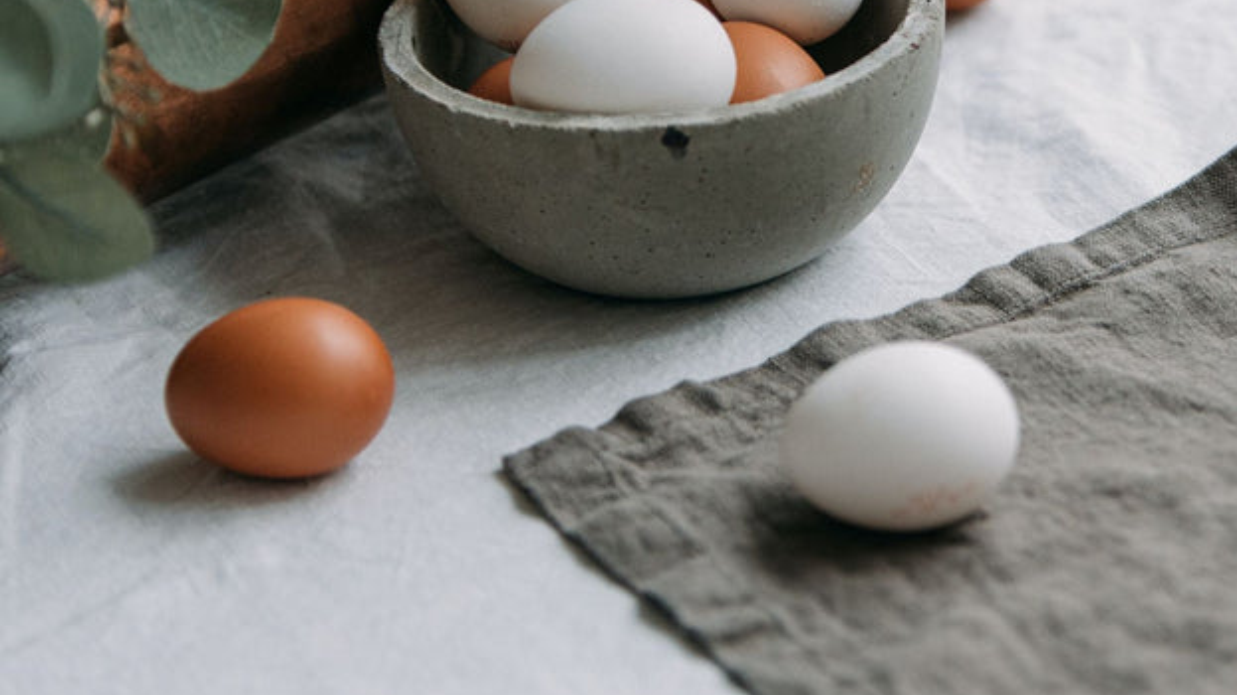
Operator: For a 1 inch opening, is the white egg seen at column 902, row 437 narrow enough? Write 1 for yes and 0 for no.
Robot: 0
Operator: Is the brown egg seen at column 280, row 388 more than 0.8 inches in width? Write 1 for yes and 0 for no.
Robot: 1
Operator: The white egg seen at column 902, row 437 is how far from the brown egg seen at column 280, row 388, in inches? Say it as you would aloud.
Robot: Six inches
